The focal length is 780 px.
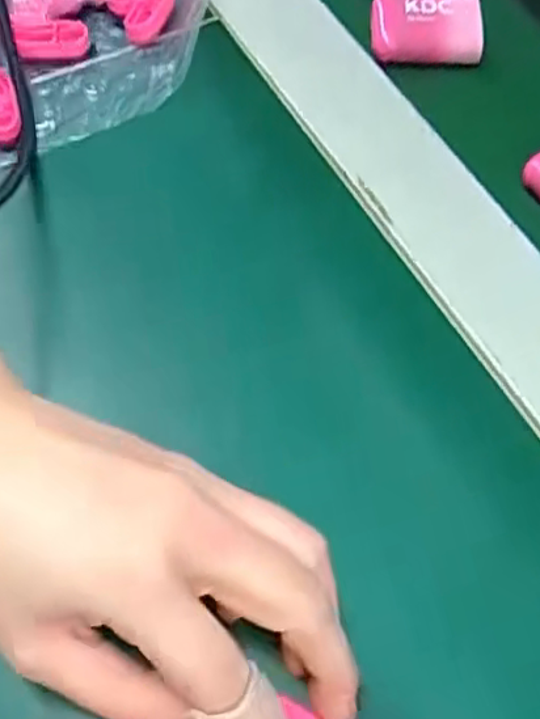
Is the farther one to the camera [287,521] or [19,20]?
[19,20]

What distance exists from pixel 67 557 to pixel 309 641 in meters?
0.069

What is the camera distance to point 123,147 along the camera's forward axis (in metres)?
0.355

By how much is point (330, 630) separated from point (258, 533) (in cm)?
3.3

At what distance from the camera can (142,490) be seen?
207mm

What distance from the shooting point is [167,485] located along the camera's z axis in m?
0.208

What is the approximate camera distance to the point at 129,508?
205mm

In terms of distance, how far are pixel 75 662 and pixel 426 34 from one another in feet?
1.045

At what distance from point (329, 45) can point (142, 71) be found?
87 millimetres

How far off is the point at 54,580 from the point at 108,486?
28 mm

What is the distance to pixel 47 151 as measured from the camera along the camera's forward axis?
34.6cm

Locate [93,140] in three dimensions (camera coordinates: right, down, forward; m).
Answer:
(-0.076, -0.094, 0.349)

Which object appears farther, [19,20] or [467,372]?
[467,372]

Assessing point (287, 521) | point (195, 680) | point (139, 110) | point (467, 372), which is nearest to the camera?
point (195, 680)

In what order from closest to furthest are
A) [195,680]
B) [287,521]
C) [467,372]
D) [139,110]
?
[195,680] < [287,521] < [139,110] < [467,372]

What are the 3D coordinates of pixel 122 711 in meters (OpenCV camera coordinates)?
(-0.042, 0.100, 0.213)

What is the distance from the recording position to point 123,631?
7.60 inches

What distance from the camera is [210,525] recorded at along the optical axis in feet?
0.673

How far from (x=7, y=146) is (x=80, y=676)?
0.226 meters

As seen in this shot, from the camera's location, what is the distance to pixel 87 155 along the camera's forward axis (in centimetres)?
35.2

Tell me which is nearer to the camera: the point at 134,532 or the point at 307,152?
the point at 134,532

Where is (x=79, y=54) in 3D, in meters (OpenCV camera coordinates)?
(-0.087, -0.138, 0.372)

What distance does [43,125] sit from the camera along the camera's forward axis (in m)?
0.352
